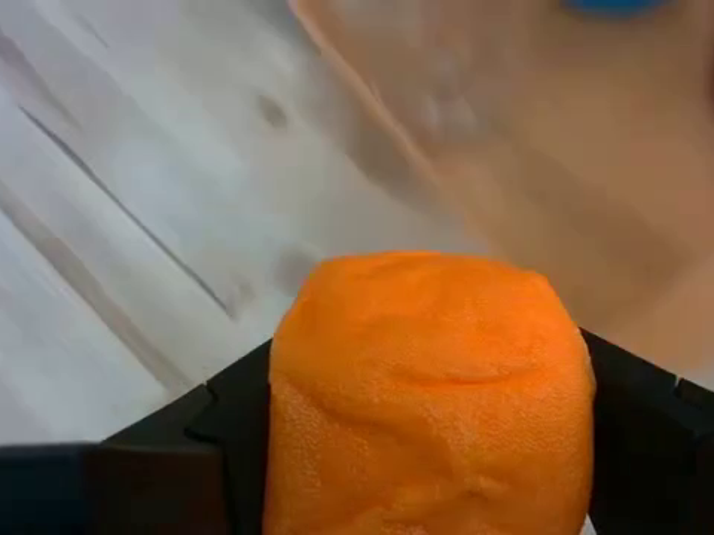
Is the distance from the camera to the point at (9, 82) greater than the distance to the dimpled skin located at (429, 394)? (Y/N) Y
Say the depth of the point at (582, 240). 199 mm
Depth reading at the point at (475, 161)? 214 mm
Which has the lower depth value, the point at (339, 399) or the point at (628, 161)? The point at (339, 399)
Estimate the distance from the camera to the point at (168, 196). 243 mm
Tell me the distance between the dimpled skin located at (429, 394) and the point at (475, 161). 161 mm
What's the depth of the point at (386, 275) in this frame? 89 mm
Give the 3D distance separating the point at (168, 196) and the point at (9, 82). 121 mm
